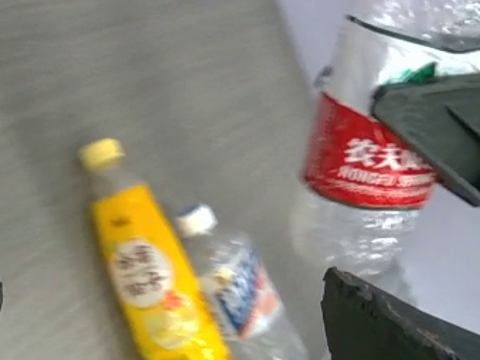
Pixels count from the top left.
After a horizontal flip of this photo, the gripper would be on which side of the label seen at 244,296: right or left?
right

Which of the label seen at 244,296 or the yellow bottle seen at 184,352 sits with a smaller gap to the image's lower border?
the yellow bottle

